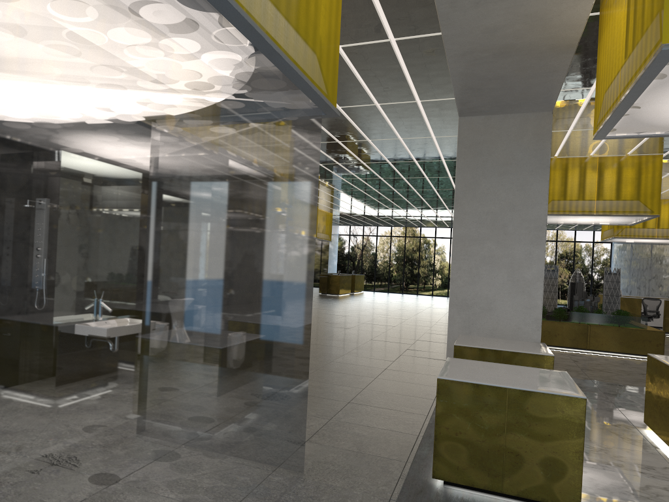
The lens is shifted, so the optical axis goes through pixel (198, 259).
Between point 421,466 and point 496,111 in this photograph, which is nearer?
point 421,466

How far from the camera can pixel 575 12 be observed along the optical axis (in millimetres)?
6530

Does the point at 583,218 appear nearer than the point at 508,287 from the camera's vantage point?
No

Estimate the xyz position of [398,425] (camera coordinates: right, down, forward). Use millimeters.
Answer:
(2855, 2381, 8016)

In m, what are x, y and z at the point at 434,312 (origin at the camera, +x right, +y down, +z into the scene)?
(12.41, 2.80, 29.36)

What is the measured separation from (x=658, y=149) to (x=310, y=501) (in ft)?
53.3

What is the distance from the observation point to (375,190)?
26.9 meters

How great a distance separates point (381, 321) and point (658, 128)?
17.0m

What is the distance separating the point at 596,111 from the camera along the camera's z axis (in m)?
7.35

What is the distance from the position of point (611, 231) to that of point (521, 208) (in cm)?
1973

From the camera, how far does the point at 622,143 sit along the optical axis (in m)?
14.9

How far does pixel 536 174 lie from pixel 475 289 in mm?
2441

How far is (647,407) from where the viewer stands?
8413mm

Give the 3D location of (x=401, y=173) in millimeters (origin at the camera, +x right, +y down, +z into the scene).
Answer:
(7821, -3314, 21508)

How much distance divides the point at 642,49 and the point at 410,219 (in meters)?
38.5

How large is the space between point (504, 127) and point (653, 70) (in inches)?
249

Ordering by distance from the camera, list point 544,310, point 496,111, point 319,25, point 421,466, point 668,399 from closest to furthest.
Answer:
point 319,25 → point 421,466 → point 668,399 → point 496,111 → point 544,310

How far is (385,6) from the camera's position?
779 centimetres

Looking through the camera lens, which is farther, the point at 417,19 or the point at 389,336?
the point at 389,336

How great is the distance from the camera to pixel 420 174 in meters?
21.6

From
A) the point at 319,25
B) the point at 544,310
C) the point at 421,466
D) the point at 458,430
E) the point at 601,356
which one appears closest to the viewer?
the point at 319,25

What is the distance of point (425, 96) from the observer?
38.6 ft

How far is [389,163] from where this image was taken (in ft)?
64.3
